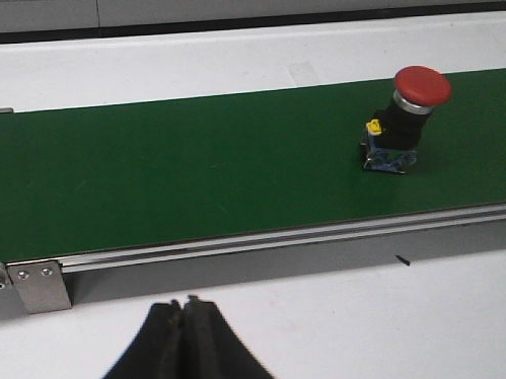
If my eyes are on the red button located at <421, 85> and I'm where the camera is, should I glance left or right to spot the green conveyor belt located at <38, 184>?
Left.

Were this image turned on its side counterclockwise, would the green conveyor belt located at <38, 184> be shown above or below the red button located at <421, 85>?
Below.

